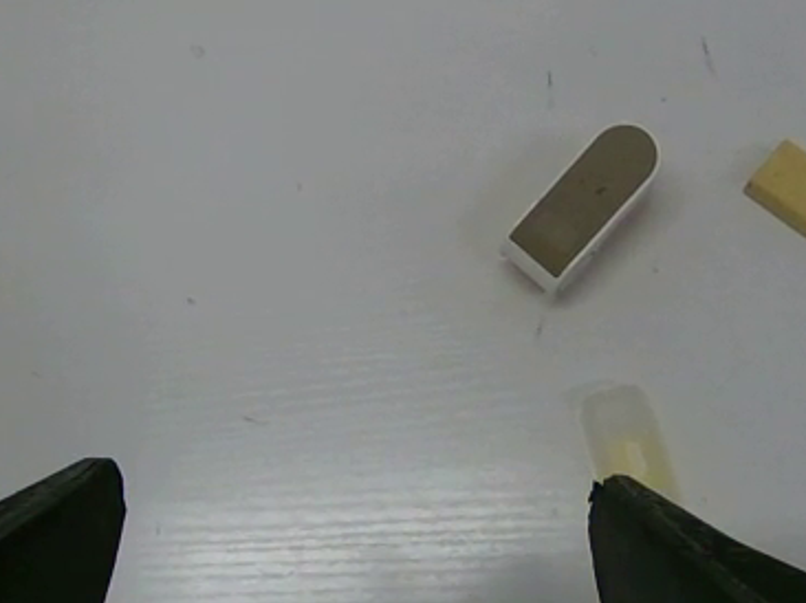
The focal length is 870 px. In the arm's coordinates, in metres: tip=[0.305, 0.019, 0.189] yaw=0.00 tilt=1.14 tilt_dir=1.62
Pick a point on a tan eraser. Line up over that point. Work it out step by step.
Tan eraser: pixel (793, 183)
Going straight down, the gripper lands at: (427, 558)
Error right in the image ≈ 0.140 m
Error up in the image ≈ 0.136 m
Image right, in the arm's axes = (cos(yaw), sin(yaw)) = (cos(0.00), sin(0.00)) = (1.000, 0.000)
Image up, in the arm's axes = (-sin(yaw), cos(yaw)) = (0.000, 1.000)
Move = error right · image right + error up · image up = 0.140 · (1.000, 0.000) + 0.136 · (0.000, 1.000) = (0.140, 0.136) m
Target = tip + move = (0.305, 0.019) + (0.140, 0.136) = (0.445, 0.155) m
Length of the move = √(0.140² + 0.136²) = 0.195 m
Lined up before moving (within 0.02 m)? 0.195 ≥ 0.02, so no
